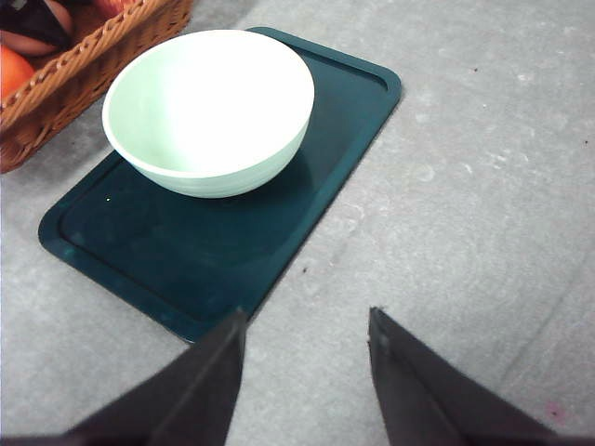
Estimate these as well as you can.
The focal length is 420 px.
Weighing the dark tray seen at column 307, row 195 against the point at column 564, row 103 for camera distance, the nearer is the dark tray seen at column 307, row 195.
